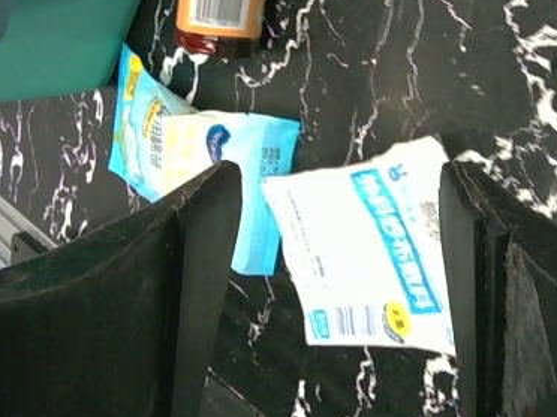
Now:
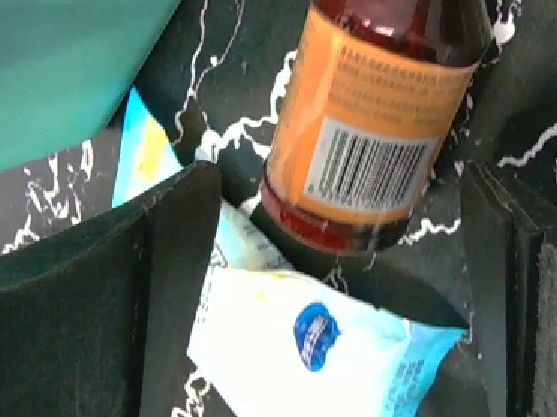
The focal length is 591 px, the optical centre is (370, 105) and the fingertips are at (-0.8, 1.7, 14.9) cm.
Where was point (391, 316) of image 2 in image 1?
[255, 115]
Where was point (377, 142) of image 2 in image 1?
out of view
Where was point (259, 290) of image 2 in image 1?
[188, 129]
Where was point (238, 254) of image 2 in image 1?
[176, 109]
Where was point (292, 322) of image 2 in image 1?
[204, 138]
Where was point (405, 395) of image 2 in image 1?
[271, 173]
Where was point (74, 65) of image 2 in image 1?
[87, 11]
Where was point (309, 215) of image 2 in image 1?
[193, 35]
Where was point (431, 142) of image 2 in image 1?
out of view
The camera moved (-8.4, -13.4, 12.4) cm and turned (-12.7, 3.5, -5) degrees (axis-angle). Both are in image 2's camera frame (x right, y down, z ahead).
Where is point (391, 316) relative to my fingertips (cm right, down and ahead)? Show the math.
Match in image 1: (255, 115)
Lens distortion: small
With the camera's turn undone = (255, 115) rotated by (12.7, -3.5, 5) degrees = (219, -31)
Disparity in y = -31 - 316 = -347 px
Pixels from centre = -31 - 105 = -136 px
Depth = (focal length × move down - pixels from centre × move ahead) / disparity = (591 × (-13.4) - (-136) × 12.4) / (-347) = (-7919.4 - (-1686.4)) / (-347) = -6233 / (-347) = 18.0 cm
Right of the camera = (x - centre x) × depth / focal length = (391 - 370) × 18.0 / 591 = 0.6 cm
Down from the camera = (y - centre y) × depth / focal length = (316 - 105) × 18.0 / 591 = 6.4 cm
Offset = (right, down, depth) - fingertips = (0.6, 6.4, 18.0) - (-0.8, 1.7, 14.9) = (1.4, 4.7, 3.1) cm
If I closed now, would that point be between the fingertips? no
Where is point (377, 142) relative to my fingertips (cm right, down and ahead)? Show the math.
Match in image 1: out of view, so can't triangulate
Depth ≈ 13.6 cm
Right of the camera = (x - centre x) × depth / focal length = (377 - 370) × 13.6 / 591 = 0.2 cm
Down from the camera = (y - centre y) × depth / focal length = (142 - 105) × 13.6 / 591 = 0.9 cm
Offset = (right, down, depth) - fingertips = (0.2, 0.9, 13.6) - (-0.8, 1.7, 14.9) = (1.0, -0.8, -1.3) cm
If I closed now, would that point be between the fingertips? maybe
